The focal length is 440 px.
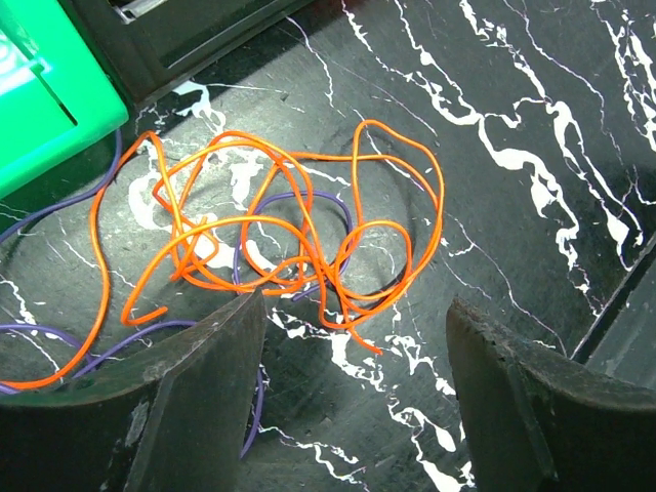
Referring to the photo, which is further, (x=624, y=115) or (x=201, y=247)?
(x=624, y=115)

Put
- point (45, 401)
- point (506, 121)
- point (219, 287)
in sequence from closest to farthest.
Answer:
point (45, 401), point (219, 287), point (506, 121)

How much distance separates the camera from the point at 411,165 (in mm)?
213

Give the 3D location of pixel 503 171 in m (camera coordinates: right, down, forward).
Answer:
(0.094, -0.040, 0.232)

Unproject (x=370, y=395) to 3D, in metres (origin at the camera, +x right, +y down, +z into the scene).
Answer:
(0.020, 0.068, 0.200)

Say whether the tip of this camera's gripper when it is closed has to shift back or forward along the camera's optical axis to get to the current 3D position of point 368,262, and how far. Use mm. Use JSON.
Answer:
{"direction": "forward", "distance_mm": 55}

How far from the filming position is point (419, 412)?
0.207 meters

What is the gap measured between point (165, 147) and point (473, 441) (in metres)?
0.153

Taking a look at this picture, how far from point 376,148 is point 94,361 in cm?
14.6

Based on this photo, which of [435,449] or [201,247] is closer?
[201,247]

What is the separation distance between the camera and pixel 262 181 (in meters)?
0.190

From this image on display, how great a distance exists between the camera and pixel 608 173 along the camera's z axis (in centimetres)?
25.6

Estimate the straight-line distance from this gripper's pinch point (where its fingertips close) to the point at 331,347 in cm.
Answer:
5.4

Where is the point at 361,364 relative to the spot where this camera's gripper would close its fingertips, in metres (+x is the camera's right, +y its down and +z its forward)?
(0.007, 0.034, 0.051)

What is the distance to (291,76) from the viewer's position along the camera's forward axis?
19.9 cm

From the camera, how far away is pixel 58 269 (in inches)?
6.58

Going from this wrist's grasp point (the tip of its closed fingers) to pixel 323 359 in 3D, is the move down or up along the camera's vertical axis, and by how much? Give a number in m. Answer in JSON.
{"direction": "down", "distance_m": 0.031}

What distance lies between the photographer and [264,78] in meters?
0.196

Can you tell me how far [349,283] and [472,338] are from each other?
0.094 meters

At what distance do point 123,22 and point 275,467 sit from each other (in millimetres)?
170

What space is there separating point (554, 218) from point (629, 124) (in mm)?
91

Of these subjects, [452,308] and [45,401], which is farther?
[452,308]

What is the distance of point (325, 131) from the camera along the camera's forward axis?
0.202 metres

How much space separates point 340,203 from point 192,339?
4.14 inches

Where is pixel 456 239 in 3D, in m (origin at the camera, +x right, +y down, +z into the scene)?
(0.065, -0.003, 0.220)

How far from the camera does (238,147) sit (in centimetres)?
19.0

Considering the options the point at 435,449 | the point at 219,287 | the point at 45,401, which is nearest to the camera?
the point at 45,401
